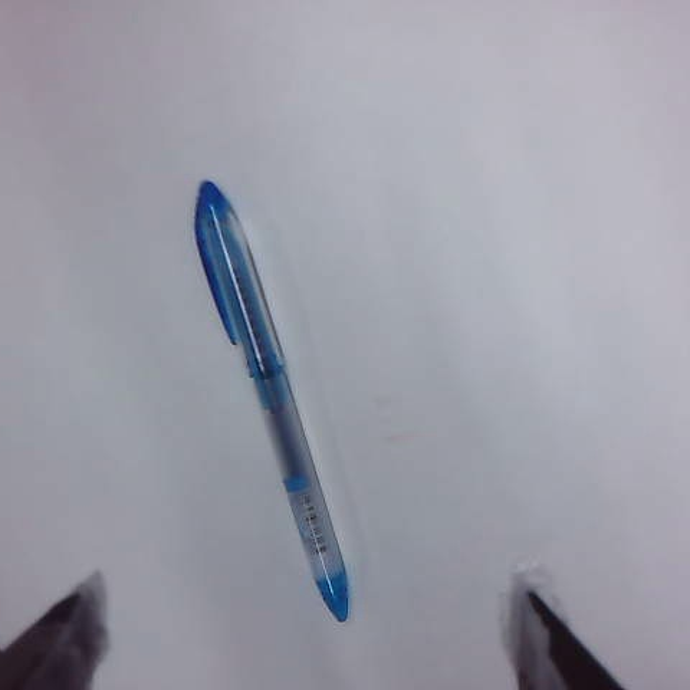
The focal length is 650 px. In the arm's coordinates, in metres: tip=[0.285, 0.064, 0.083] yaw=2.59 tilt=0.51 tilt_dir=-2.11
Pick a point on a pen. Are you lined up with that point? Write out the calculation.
Pen: at (272, 396)
Spot straight below the gripper: (336, 434)
Error right in the picture ≈ -0.021 m
Error up in the picture ≈ 0.014 m
Picture right, in the arm's axes = (cos(yaw), sin(yaw)) = (cos(2.59), sin(2.59)) = (-0.852, 0.524)
Picture up, in the arm's axes = (-sin(yaw), cos(yaw)) = (-0.524, -0.852)
Move = error right × picture right + error up × picture up = -0.021 × (-0.852, 0.524) + 0.014 × (-0.524, -0.852) = (0.011, -0.023) m
Goal = tip + move = (0.285, 0.064) + (0.011, -0.023) = (0.296, 0.041) m
Distance to move = √(0.011² + (-0.023)²) = 0.025 m
Lined up (within 0.02 m)? 0.025 ≥ 0.02, so no
